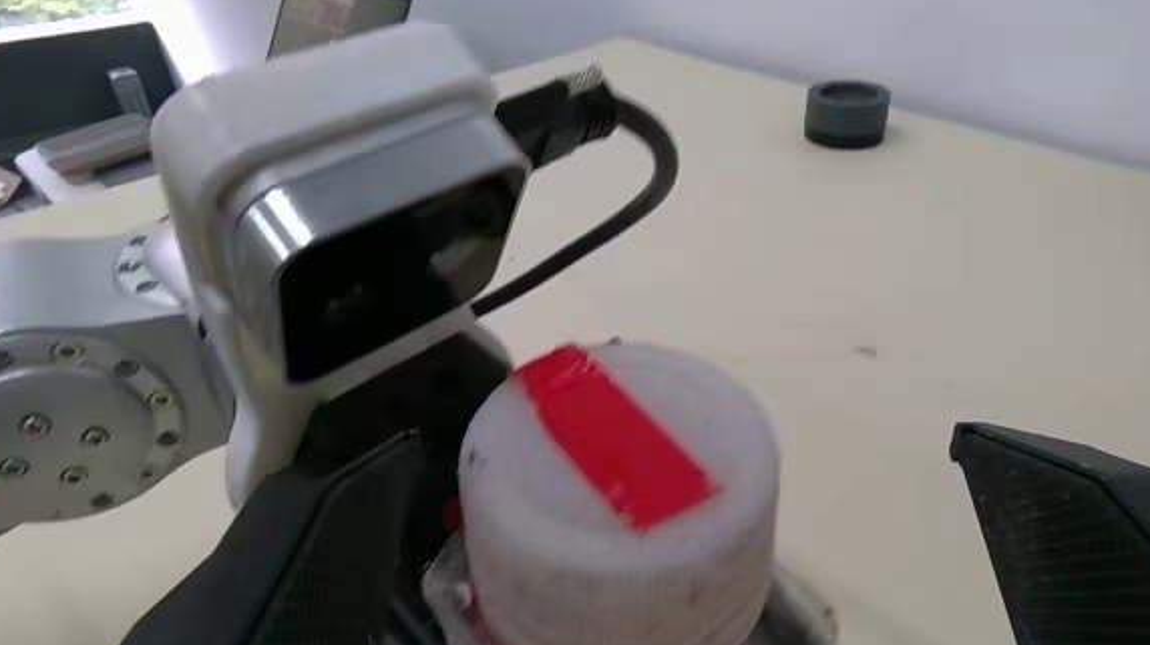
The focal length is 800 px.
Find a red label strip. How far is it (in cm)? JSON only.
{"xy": [644, 473], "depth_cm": 10.0}
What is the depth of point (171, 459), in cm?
21.7
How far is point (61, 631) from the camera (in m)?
0.288
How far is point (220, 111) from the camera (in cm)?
10.7
